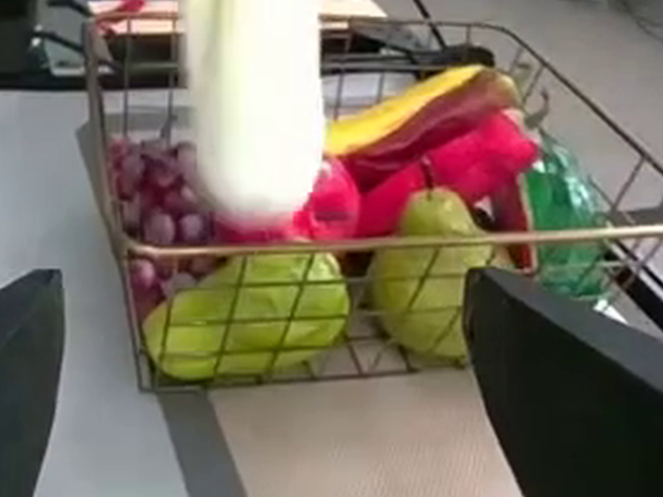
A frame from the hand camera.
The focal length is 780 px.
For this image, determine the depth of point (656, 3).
around 3350 mm

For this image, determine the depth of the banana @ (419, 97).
around 497 mm

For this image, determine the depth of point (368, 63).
around 692 mm

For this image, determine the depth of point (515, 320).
around 102 mm

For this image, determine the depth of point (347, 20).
around 749 mm

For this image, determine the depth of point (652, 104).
around 2665 mm

